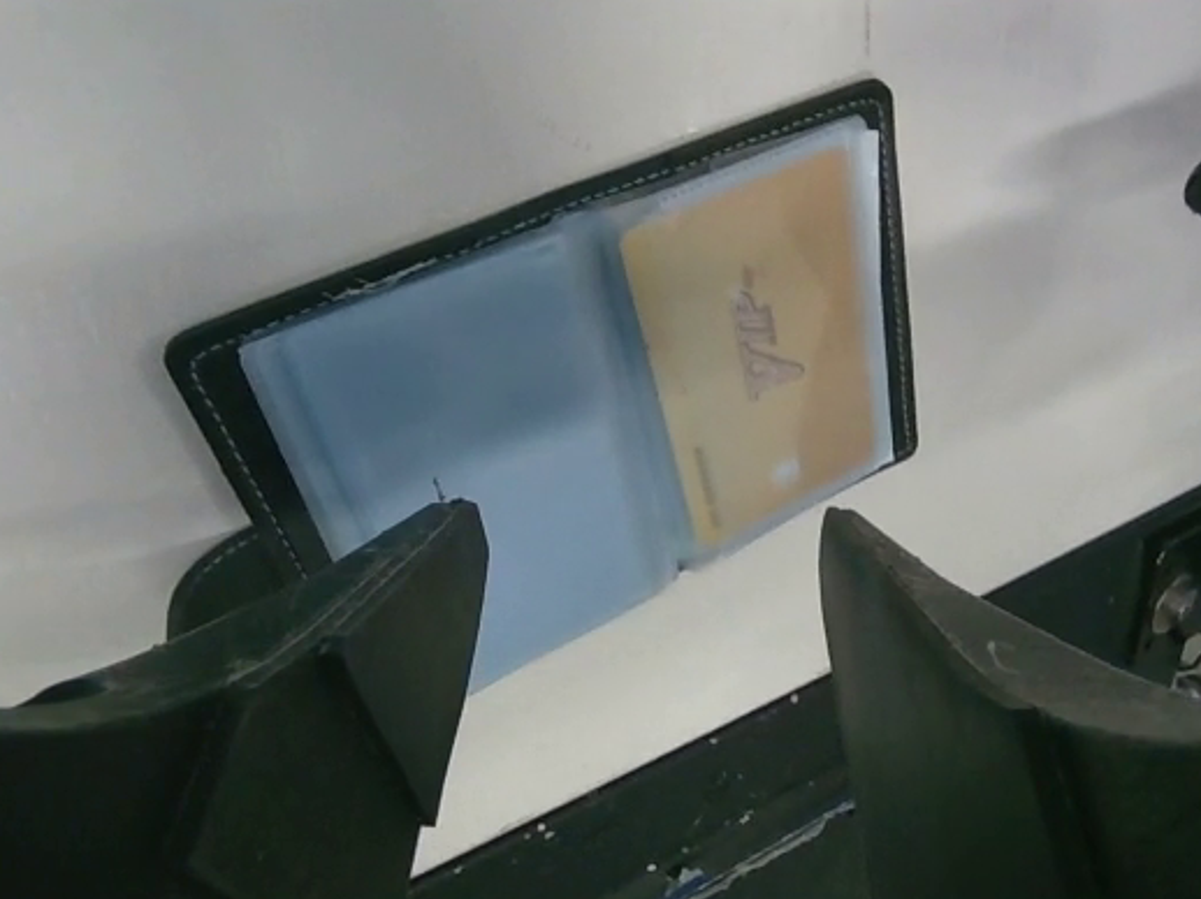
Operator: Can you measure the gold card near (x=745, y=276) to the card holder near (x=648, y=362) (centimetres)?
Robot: 2.9 centimetres.
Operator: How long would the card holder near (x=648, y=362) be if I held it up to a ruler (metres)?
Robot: 0.157 metres.
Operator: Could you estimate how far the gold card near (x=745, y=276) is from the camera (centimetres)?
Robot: 19.9 centimetres.
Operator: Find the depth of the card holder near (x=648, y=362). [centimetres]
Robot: 19.6 centimetres.
